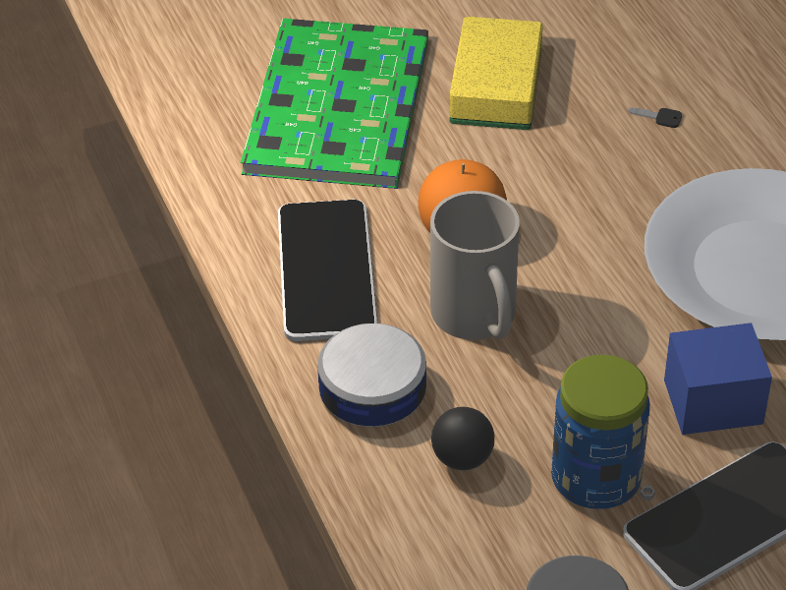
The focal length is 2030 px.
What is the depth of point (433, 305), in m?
1.65
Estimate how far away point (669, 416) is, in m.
1.59
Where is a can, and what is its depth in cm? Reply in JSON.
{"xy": [371, 375], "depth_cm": 157.6}
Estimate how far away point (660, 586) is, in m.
1.48
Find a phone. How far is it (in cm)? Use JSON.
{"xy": [325, 268], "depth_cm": 169.5}
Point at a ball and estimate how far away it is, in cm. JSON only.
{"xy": [463, 438], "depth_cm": 152.1}
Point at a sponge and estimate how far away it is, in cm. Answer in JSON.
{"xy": [496, 73], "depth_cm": 182.4}
